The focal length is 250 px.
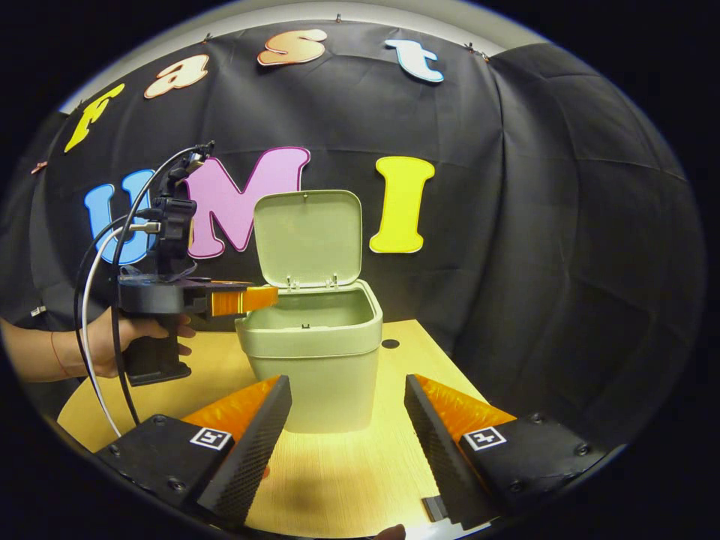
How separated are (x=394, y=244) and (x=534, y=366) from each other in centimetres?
61.0

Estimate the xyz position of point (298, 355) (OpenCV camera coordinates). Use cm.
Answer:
(-7.8, 12.2, 27.9)

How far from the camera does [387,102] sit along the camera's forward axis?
1.628 ft

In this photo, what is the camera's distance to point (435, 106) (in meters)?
0.515

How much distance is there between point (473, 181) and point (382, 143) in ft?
1.001

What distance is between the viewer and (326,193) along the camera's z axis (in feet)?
1.309

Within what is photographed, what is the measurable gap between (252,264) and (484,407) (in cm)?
64.8

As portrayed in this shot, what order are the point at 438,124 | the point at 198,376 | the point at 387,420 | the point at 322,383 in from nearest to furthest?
the point at 322,383, the point at 387,420, the point at 198,376, the point at 438,124

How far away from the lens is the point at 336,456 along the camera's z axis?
29.5 cm

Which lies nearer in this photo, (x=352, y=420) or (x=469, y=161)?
(x=352, y=420)

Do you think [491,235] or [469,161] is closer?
[469,161]

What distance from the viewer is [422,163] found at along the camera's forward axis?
575 millimetres

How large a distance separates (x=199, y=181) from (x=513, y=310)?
985mm

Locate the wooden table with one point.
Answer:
(348, 480)

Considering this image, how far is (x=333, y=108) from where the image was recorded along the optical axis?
48.3cm

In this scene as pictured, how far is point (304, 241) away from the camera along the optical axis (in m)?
0.434

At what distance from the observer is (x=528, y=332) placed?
563mm

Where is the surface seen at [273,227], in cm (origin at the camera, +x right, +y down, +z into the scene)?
(-15.7, -8.9, 41.2)
